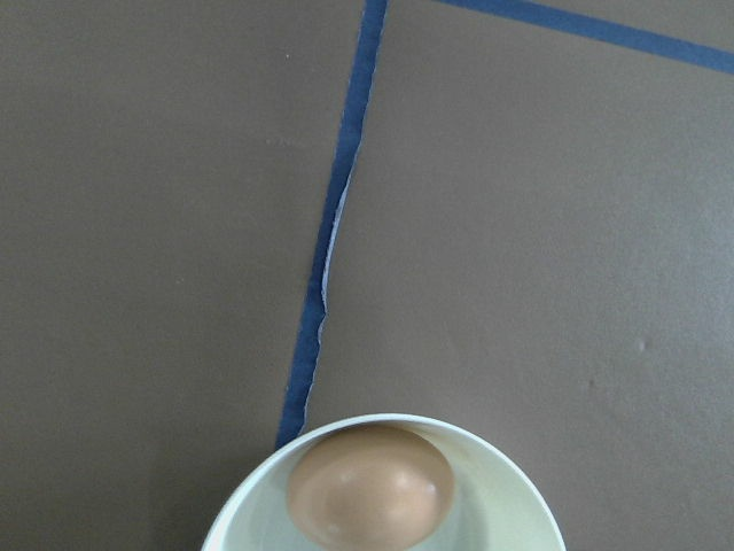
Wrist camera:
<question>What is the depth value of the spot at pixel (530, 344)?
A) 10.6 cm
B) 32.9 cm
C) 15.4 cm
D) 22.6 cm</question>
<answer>D</answer>
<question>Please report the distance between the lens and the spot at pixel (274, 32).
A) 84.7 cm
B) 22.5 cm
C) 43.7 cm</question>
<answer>B</answer>
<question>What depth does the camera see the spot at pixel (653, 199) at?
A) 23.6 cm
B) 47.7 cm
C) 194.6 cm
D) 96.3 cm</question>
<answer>A</answer>
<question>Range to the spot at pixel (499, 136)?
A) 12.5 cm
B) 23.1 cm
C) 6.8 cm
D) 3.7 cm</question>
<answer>B</answer>
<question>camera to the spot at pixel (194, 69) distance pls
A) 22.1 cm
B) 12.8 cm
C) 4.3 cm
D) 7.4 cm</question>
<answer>A</answer>
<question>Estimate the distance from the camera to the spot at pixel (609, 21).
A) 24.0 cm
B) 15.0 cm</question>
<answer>A</answer>
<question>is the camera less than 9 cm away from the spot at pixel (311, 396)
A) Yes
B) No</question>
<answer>B</answer>
